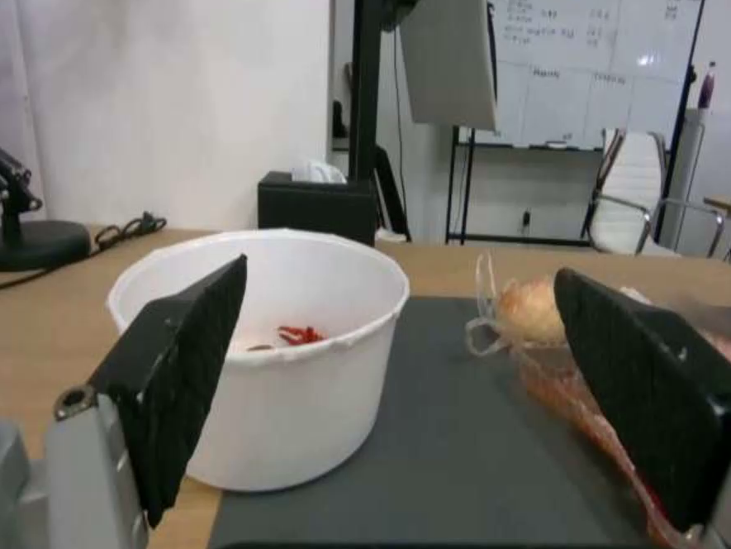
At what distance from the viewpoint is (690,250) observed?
301.5 cm

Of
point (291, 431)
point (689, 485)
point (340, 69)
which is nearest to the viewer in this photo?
point (689, 485)

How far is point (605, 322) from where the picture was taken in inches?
3.89

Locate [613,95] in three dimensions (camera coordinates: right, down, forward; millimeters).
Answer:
(1784, -965, 2863)

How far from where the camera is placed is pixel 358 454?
1.023 ft

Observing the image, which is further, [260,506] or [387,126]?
[387,126]

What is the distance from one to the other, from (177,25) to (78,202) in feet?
1.070

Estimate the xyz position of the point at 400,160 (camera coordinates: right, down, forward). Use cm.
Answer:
(26.3, -64.3, 303.6)

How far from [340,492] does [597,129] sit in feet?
10.710

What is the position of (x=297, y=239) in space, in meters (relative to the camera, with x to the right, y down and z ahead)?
(-0.072, -0.028, 0.431)

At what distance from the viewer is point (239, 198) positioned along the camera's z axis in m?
0.792

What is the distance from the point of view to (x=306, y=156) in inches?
30.68

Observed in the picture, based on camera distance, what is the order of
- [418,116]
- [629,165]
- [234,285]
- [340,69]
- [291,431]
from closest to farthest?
[234,285]
[291,431]
[418,116]
[629,165]
[340,69]

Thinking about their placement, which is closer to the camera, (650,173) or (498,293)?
(498,293)

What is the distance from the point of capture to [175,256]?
1.215 feet

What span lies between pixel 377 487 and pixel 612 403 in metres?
0.216

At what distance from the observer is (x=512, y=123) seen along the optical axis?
2.849 meters

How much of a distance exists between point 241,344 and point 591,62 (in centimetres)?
316.3

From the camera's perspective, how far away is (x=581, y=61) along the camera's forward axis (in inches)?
109.85

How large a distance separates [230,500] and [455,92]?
1811 mm

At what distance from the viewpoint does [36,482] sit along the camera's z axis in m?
0.071

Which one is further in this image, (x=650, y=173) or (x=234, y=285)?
(x=650, y=173)

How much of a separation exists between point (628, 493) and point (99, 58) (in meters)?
0.906
